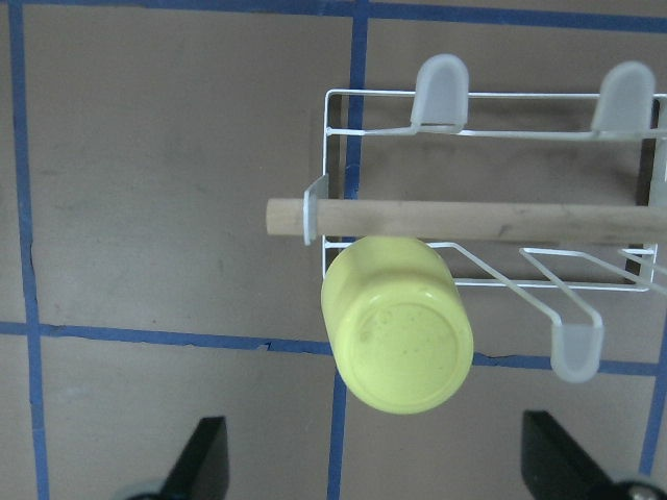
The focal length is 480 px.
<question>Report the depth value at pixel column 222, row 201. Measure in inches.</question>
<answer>13.7 in</answer>
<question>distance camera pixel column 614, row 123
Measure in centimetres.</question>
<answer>17.7 cm</answer>
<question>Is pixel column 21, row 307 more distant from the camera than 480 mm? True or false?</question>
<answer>false</answer>
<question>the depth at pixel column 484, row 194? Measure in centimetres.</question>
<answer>33.9 cm</answer>
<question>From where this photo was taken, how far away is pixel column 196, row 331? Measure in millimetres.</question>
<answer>367 mm</answer>
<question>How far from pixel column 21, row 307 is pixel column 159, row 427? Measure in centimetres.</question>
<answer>14.1 cm</answer>
